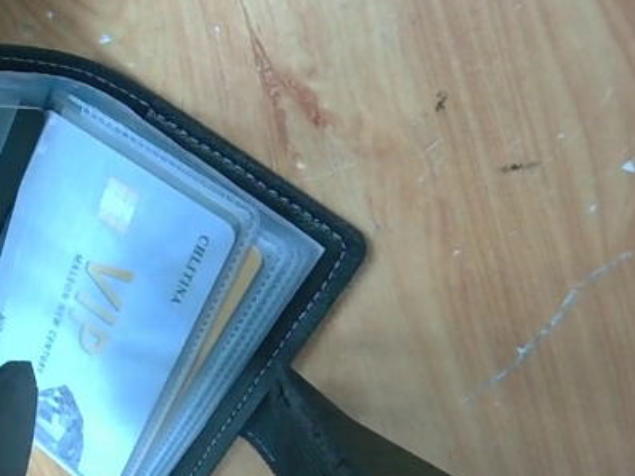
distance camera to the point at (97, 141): 145 mm
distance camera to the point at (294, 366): 164 mm
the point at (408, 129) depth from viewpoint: 142 mm
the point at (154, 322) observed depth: 151 mm
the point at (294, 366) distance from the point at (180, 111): 65 mm
